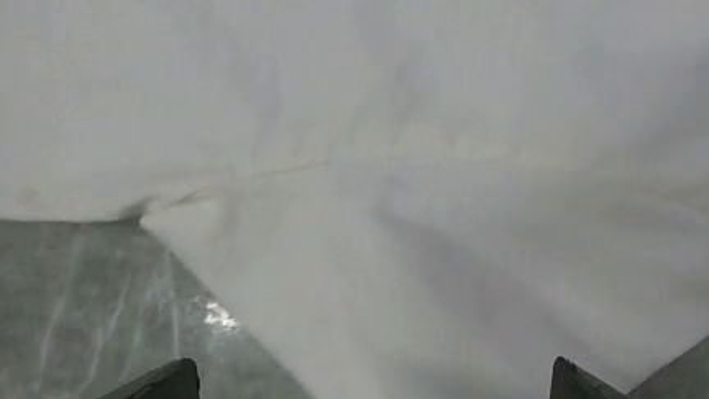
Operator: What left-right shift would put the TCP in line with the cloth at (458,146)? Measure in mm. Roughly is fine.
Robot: Right 27mm
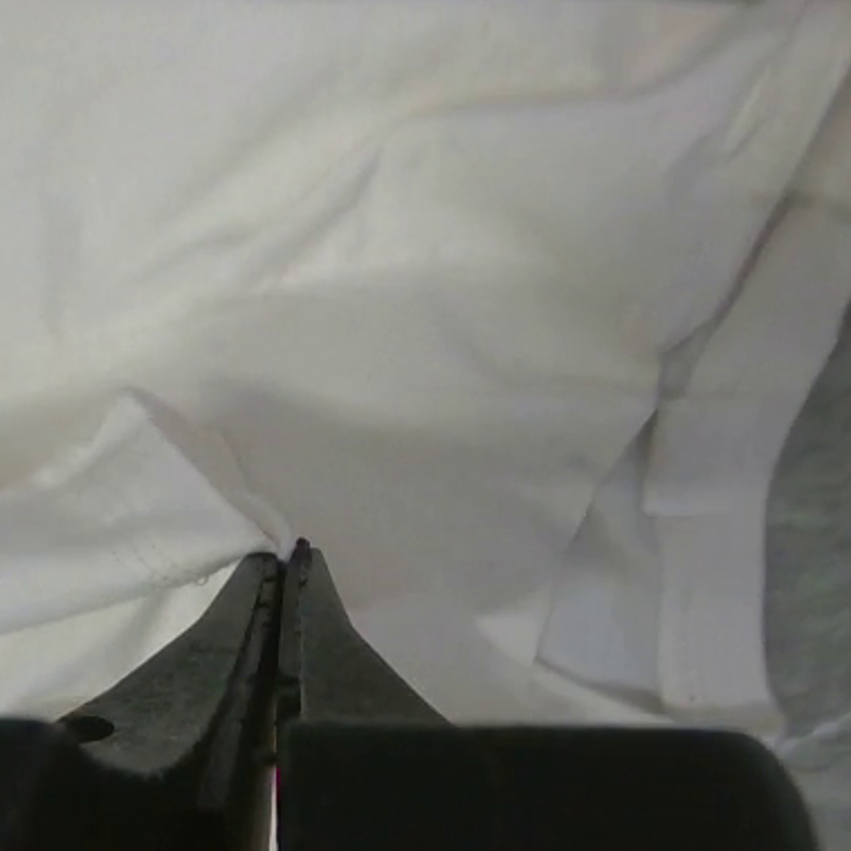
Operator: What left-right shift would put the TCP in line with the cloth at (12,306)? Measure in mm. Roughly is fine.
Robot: Left 72mm
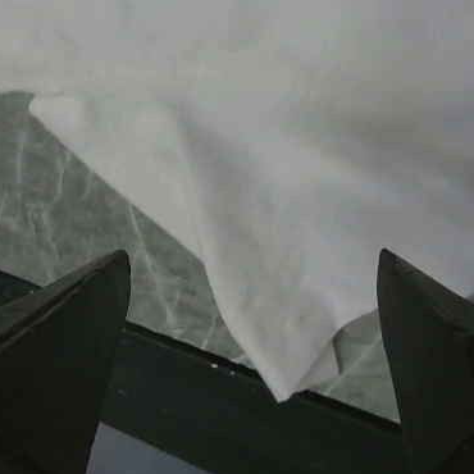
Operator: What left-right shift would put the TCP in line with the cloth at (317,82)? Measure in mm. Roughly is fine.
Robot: Right 22mm
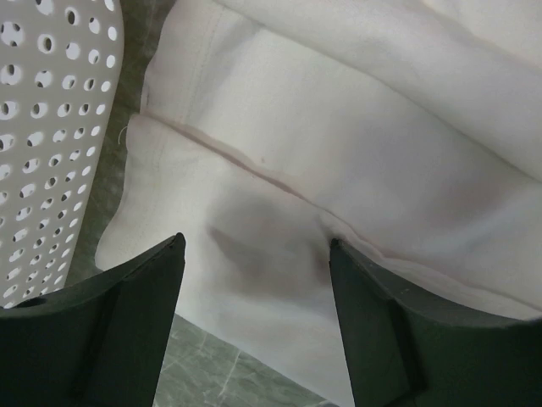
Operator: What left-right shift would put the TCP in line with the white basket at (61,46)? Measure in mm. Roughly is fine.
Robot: Left 70mm
